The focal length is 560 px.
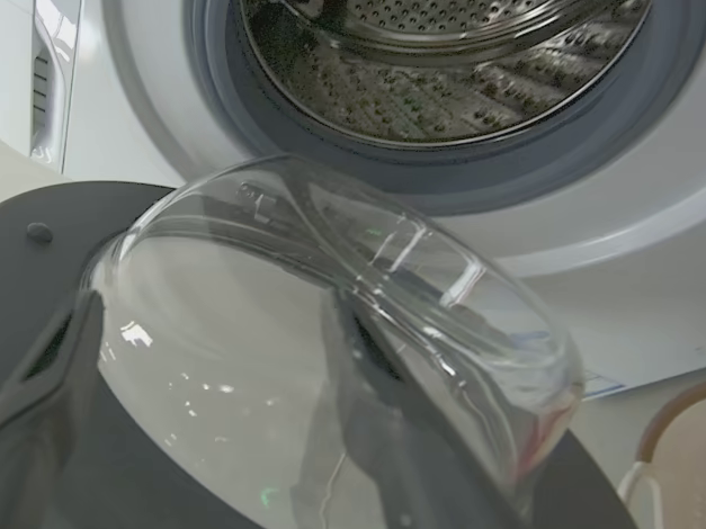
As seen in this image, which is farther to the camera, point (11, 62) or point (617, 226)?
point (617, 226)

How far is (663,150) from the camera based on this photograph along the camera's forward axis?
468 millimetres

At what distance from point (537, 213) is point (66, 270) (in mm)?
404

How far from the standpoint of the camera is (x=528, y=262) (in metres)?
0.583

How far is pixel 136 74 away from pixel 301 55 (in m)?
0.369

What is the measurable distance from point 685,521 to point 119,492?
1.659 feet

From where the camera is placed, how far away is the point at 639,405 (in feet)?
2.494

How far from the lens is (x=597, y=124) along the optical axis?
462 mm

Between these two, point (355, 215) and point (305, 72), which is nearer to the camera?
point (355, 215)

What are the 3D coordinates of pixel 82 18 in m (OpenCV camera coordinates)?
(-0.206, -0.194, 0.400)

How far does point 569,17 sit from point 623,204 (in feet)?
1.069

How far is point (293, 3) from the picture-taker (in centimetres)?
81.6

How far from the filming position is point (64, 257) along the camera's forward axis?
0.295 meters

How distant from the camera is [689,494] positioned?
0.543 metres

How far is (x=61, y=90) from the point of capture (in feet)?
1.507

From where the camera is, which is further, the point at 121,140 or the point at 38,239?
the point at 121,140

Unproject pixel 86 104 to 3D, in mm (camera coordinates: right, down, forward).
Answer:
(-240, -149, 470)

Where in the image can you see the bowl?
(297, 326)
